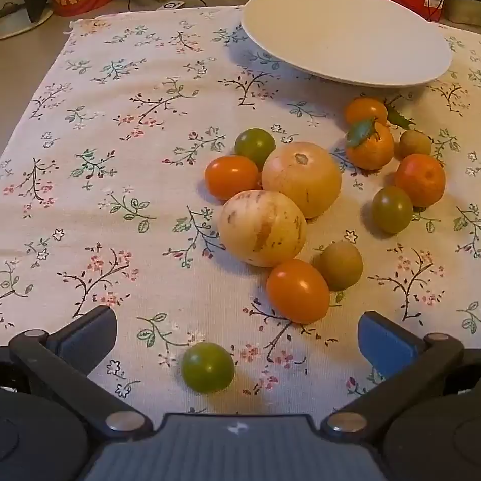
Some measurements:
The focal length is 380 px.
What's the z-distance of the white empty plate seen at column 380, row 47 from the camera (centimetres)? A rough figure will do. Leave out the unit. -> 35
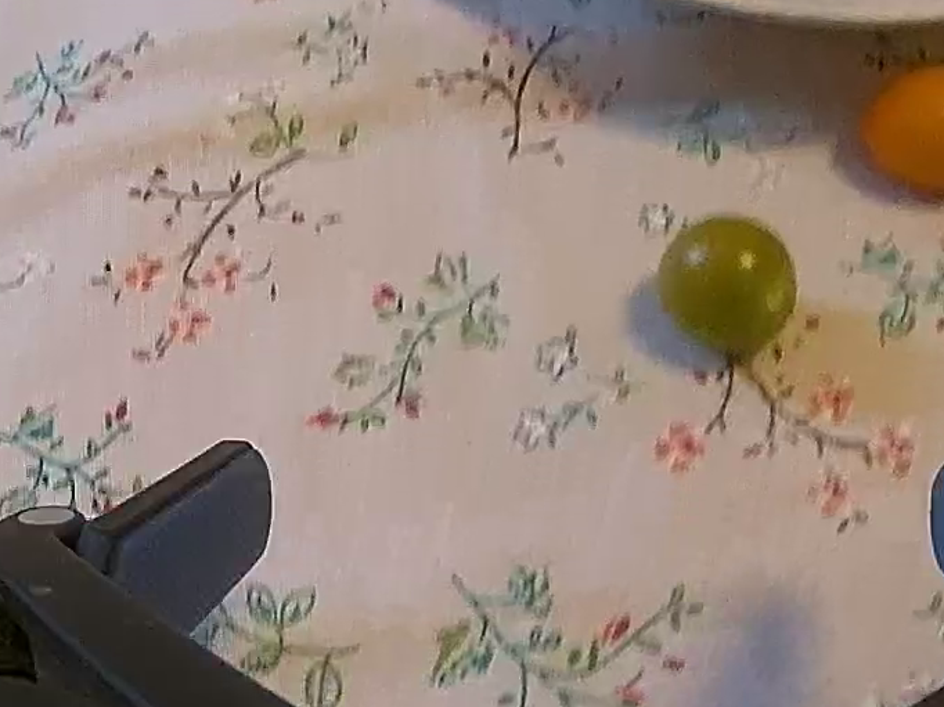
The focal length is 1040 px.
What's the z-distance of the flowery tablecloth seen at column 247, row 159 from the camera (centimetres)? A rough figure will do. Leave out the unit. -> 25
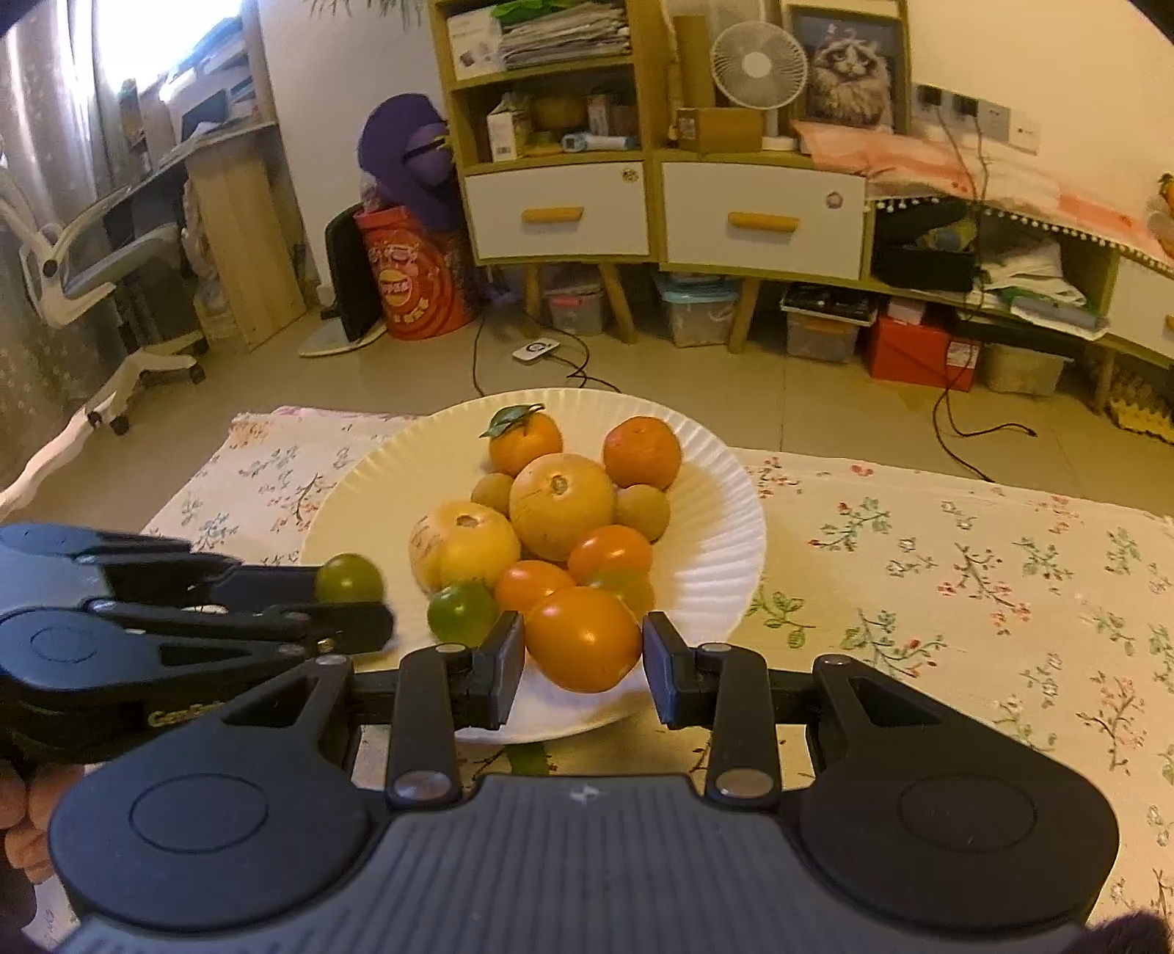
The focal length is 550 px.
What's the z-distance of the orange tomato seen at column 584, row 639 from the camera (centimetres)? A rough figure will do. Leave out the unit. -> 14
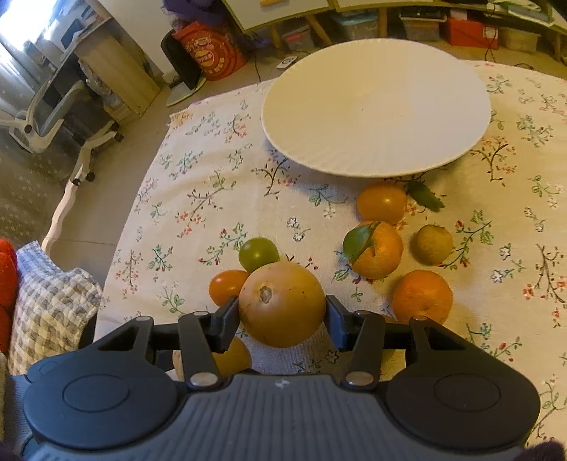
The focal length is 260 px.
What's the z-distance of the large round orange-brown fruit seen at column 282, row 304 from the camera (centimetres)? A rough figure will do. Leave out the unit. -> 13
